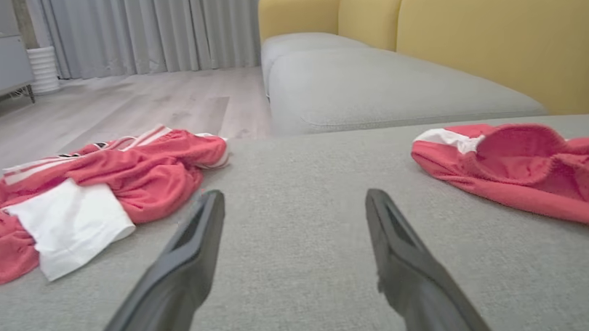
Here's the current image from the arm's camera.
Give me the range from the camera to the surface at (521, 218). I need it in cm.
27.9 cm
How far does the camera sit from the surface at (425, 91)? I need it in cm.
78.8 cm
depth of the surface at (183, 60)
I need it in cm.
370.8 cm
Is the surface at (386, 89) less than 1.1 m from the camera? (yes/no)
yes
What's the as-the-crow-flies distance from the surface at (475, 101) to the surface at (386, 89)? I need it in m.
0.188 m
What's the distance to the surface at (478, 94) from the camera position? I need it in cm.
78.3 cm
